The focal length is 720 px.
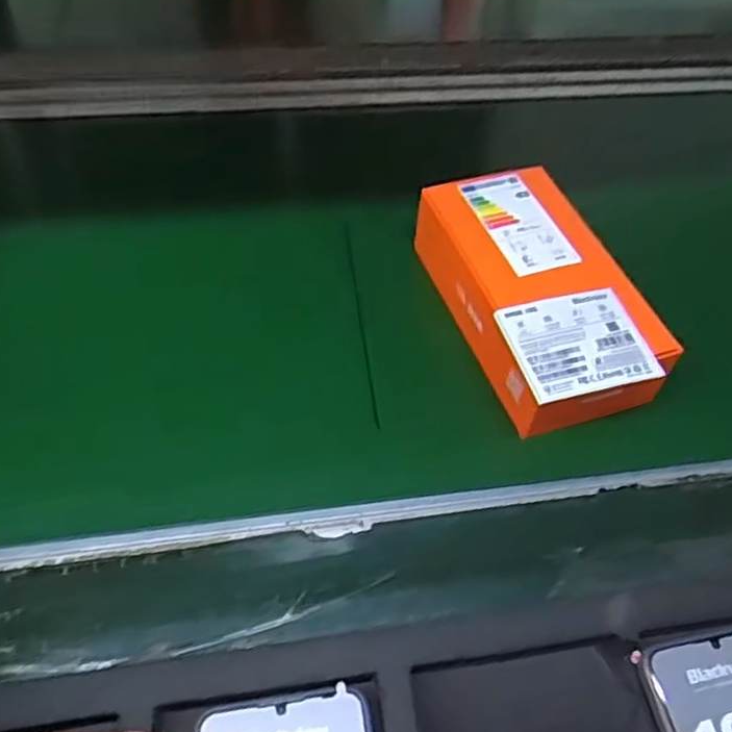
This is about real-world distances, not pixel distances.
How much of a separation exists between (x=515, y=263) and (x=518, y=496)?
0.511 ft

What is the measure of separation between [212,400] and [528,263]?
0.864ft

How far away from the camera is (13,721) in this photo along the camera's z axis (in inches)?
12.27

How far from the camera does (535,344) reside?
440 millimetres

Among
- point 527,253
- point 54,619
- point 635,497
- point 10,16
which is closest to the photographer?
point 54,619

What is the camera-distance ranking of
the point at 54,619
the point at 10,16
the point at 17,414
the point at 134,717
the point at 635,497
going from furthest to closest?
the point at 10,16
the point at 17,414
the point at 635,497
the point at 54,619
the point at 134,717

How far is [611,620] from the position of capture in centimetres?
34.6

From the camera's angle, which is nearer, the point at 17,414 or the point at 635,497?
the point at 635,497

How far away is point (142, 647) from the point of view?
1.187 ft

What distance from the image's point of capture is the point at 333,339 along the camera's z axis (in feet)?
1.825

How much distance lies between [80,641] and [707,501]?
1.204 ft

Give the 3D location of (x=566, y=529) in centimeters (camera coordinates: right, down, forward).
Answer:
(11.8, 9.6, 41.5)

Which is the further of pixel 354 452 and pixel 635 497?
pixel 354 452

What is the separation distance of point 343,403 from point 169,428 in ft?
0.452

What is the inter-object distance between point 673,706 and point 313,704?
174 mm

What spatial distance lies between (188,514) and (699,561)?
14.35 inches

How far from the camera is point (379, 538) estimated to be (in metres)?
0.403

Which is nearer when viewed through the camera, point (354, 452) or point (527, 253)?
point (527, 253)

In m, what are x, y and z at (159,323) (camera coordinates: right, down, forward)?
(-0.162, -0.033, 0.576)

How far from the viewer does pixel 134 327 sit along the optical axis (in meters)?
0.573

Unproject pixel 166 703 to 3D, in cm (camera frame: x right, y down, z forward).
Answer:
(-9.0, 15.1, 31.7)

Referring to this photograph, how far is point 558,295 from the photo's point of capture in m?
0.472

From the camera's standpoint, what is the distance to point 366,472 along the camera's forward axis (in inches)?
22.21
